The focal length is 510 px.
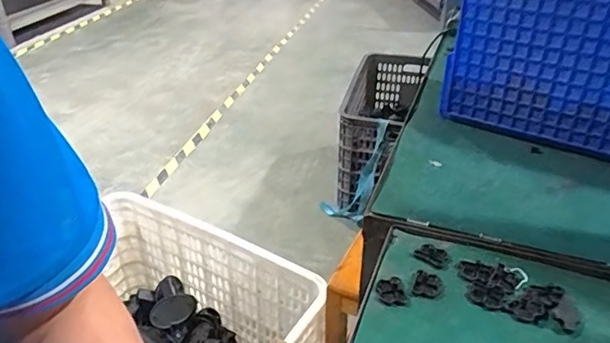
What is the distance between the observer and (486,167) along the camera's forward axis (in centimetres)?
65.6

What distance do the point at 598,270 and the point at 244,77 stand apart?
2.30 m

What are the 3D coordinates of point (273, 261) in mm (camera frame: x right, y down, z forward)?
(-64, 181, 1023)

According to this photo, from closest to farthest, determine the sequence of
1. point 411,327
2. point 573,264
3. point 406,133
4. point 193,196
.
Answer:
1. point 411,327
2. point 573,264
3. point 406,133
4. point 193,196

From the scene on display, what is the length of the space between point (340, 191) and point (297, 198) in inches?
8.03

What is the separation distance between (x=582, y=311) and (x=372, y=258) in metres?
0.21

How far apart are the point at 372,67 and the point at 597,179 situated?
4.720 feet

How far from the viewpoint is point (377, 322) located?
44.0cm

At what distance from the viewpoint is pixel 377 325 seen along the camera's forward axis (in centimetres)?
43.8

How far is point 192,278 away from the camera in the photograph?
121.4 cm

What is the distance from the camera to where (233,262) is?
109.1cm

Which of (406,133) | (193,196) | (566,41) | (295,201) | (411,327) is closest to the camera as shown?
(411,327)

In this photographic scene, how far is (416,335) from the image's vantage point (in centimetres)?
42.7

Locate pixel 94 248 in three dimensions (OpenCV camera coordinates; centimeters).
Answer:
(-12.2, 4.4, 29.5)

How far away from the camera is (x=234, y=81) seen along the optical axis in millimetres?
2579

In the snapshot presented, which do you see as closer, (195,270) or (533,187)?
(533,187)

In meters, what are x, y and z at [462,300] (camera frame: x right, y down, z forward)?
(0.142, 0.116, 0.458)

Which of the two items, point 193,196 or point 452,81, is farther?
point 193,196

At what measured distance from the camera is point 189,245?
1154 millimetres

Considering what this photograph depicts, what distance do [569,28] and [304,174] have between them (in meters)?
1.44

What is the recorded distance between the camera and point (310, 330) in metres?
0.94

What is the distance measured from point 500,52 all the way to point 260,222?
3.851ft

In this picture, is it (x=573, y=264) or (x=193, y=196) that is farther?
(x=193, y=196)
